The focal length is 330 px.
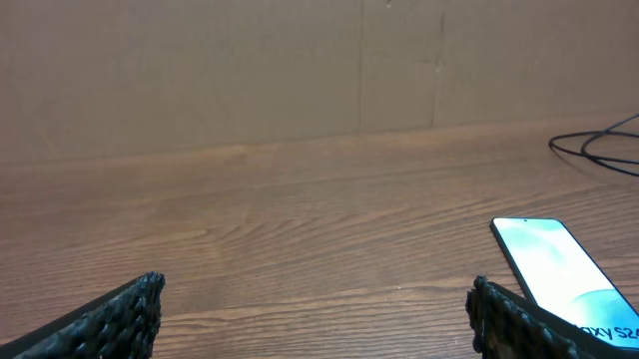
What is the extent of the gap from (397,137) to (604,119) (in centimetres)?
42.5

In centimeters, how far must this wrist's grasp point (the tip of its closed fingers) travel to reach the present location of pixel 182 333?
23.3

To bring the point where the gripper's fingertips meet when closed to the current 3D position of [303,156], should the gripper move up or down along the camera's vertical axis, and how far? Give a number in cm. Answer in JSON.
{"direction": "up", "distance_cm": 7.5}

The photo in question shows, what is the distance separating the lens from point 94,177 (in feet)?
1.727

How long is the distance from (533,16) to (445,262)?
0.512m

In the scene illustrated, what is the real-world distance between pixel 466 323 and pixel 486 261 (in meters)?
0.084

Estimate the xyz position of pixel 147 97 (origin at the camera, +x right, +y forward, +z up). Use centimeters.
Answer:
(-29.8, 55.6, 14.3)

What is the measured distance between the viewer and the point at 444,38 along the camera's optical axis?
1.871 feet

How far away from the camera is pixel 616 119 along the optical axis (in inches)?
25.15

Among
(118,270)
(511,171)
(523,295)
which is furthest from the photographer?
(511,171)

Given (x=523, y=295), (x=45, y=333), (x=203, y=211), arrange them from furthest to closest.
(x=203, y=211) → (x=523, y=295) → (x=45, y=333)

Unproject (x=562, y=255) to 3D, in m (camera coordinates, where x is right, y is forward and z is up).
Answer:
(0.240, 0.318, -0.075)

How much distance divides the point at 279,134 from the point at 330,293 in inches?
14.88

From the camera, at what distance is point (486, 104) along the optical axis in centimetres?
63.4

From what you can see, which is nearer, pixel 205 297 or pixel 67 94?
pixel 205 297

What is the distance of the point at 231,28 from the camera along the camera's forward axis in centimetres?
52.4

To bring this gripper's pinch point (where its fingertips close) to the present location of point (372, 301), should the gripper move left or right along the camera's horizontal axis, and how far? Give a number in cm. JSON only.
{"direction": "right", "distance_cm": 4.8}

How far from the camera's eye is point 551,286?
0.287m

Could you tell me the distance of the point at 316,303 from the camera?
294mm

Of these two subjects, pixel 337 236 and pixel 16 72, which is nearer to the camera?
pixel 337 236

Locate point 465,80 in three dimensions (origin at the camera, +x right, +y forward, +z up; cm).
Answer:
(27.4, 60.9, 18.8)

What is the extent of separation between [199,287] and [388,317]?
18.1 cm

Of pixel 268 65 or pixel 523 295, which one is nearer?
pixel 523 295

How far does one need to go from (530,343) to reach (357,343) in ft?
0.690

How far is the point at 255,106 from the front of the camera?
1.922ft

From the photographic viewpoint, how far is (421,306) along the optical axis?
0.937ft

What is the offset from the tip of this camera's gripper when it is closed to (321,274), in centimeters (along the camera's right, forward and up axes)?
(0.3, 22.8, -6.1)
